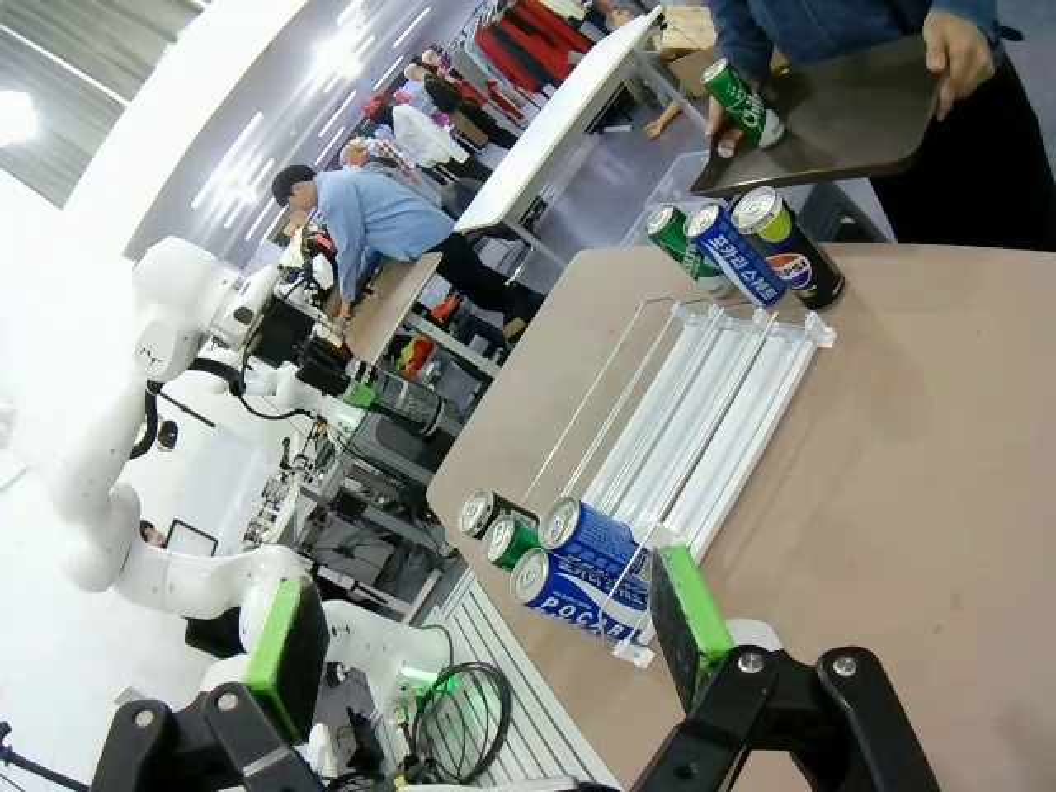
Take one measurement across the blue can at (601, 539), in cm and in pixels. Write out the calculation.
Physical size ≈ 4.9 cm
Opposite edges: (588, 567), (611, 519)
Size in pixels = √((611 - 588)² + (567 - 519)²) = 53 px
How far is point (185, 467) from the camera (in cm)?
293.9
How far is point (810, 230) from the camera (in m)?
1.352
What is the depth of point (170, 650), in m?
2.541
